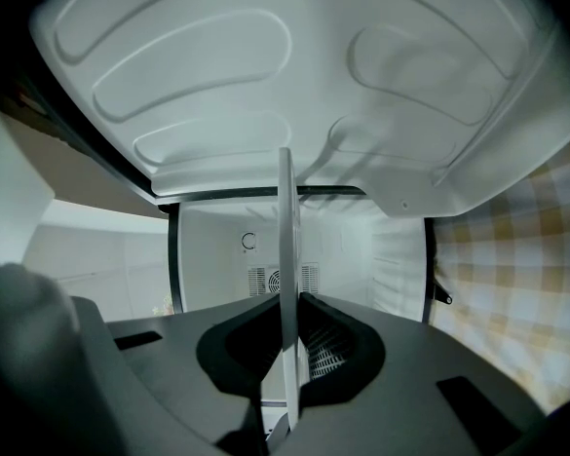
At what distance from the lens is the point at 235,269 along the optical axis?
358 millimetres

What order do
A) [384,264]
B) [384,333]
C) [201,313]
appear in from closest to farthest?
1. [384,333]
2. [201,313]
3. [384,264]

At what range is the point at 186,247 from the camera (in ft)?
0.712

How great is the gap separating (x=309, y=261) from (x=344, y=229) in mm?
124

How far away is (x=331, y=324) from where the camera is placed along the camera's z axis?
0.230 ft

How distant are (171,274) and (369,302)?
455 millimetres

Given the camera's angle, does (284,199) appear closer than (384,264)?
Yes

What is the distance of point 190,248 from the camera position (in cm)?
22.5

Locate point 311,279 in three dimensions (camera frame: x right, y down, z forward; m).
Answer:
(0.067, 0.134, 0.370)

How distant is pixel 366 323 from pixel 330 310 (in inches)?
0.85

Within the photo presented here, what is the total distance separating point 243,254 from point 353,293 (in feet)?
1.033

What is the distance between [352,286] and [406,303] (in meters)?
0.156

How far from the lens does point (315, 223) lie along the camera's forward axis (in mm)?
366

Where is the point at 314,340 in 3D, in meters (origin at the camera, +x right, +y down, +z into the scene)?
(0.018, 0.074, 0.083)

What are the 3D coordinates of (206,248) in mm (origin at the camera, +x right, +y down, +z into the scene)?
(-148, 40, 261)

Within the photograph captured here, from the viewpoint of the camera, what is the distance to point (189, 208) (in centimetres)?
21.8

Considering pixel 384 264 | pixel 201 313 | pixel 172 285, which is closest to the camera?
pixel 201 313

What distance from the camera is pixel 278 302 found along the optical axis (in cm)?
9.0

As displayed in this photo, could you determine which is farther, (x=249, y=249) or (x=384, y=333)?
(x=249, y=249)

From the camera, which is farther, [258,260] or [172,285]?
[258,260]

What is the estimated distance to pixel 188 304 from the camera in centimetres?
20.4

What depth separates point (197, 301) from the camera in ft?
0.729

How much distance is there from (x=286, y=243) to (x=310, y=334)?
64 millimetres
